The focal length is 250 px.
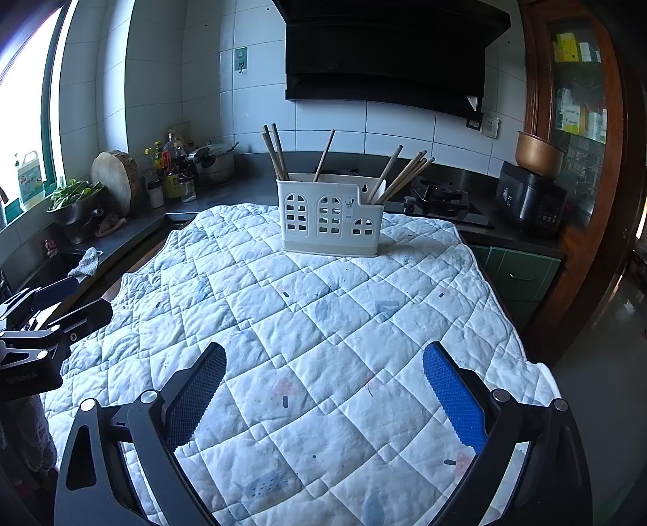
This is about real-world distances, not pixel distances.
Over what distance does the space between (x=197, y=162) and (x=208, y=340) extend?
2.704 ft

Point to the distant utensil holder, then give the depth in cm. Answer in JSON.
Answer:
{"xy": [330, 219], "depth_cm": 43.7}

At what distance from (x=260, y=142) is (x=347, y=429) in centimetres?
124.4

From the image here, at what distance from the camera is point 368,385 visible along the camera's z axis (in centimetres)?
25.5

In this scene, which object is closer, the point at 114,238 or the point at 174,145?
the point at 114,238

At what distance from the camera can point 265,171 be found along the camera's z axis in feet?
3.755

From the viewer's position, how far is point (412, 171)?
14.28 inches

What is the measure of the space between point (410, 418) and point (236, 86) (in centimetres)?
139.1

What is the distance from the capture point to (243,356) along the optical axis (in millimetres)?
280

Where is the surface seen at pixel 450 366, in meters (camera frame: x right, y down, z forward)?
(0.051, 0.036, 0.086)

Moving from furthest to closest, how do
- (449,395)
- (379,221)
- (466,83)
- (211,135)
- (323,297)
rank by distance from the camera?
(211,135)
(466,83)
(379,221)
(323,297)
(449,395)

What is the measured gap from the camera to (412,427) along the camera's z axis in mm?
208

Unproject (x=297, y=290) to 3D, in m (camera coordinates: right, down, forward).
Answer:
(-0.038, 0.023, 0.390)

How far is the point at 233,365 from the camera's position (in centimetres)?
26.9

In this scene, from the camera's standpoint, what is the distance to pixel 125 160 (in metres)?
0.615

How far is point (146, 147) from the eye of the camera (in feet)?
2.700

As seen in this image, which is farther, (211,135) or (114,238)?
(211,135)

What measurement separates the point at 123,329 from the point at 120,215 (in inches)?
28.99
